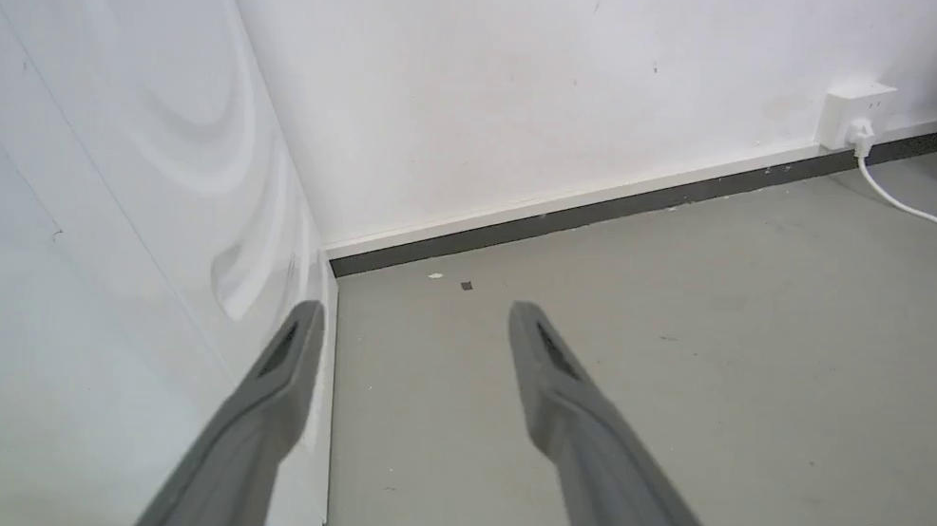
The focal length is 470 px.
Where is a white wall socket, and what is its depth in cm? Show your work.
Location: (859, 99)
Opposite edges: (824, 106), (883, 125)
Apparent size = sqrt((883 - 824)^2 + (125 - 106)^2) = 62 px
Real size ≈ 9.6 cm
Distance from the camera = focal length * real size / apparent size = 470 * 9.6 / 62 = 72.8 cm
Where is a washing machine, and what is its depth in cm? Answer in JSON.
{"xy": [65, 260], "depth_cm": 22.1}
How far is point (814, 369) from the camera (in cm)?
54.2
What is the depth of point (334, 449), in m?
0.594
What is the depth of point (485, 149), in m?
0.749
